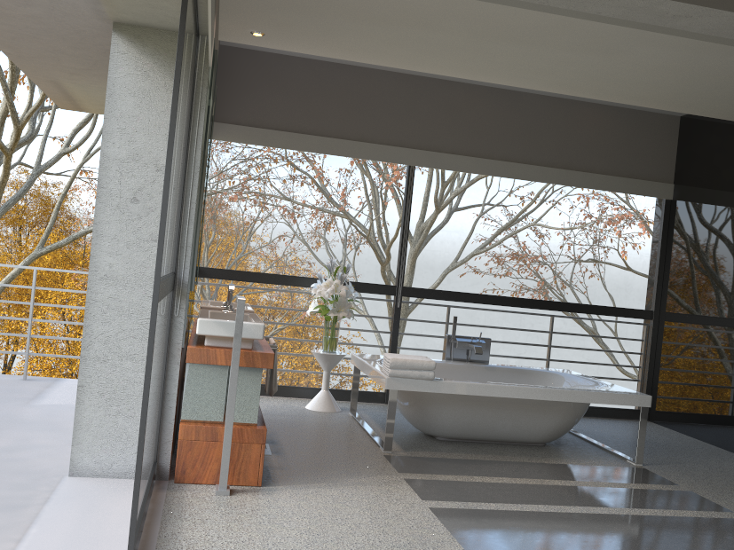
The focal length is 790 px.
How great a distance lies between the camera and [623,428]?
23.2 feet

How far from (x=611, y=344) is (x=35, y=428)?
6725 mm

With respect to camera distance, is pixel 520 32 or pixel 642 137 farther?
pixel 642 137

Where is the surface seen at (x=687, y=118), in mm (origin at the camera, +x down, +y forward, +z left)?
(-1507, 7528, -3083)

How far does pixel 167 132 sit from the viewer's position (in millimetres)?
4059

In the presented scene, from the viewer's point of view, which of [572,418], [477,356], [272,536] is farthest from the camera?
[477,356]

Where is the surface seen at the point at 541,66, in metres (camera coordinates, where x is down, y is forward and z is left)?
(-1.51, 5.68, -1.26)

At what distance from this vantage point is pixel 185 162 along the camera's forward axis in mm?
4062

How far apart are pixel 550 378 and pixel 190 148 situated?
379cm

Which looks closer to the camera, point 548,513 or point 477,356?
point 548,513

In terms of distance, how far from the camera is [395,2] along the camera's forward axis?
4.65m

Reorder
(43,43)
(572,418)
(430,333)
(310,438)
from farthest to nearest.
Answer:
(430,333) > (572,418) > (310,438) > (43,43)

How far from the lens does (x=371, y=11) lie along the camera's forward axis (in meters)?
4.86

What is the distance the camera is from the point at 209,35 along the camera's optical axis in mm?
3520

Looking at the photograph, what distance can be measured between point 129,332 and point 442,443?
2.59 metres

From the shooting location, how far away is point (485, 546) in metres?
3.55

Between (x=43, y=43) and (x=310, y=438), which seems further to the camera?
(x=310, y=438)

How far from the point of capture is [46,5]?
385 cm

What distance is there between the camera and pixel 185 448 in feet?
13.3

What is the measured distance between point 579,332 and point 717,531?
523 cm

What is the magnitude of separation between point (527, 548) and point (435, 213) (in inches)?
653

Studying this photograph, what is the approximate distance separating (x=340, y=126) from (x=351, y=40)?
153 cm

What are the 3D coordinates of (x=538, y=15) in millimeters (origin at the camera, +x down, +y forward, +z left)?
(-1526, 4616, -1007)
